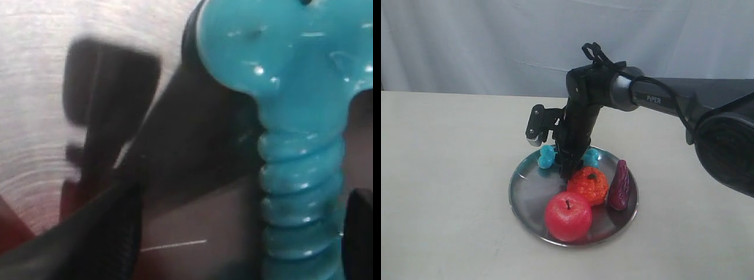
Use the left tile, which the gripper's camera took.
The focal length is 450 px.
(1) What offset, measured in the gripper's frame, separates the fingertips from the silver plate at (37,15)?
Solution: The fingertips need to go 5.6 cm to the left, 5.3 cm up and 2.5 cm forward.
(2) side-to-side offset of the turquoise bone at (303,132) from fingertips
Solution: About 1.7 cm to the right, I think.
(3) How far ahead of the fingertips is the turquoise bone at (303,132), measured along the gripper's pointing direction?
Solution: The turquoise bone at (303,132): 1.1 cm.
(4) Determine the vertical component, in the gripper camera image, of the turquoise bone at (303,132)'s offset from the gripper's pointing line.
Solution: Move 2.3 cm up.
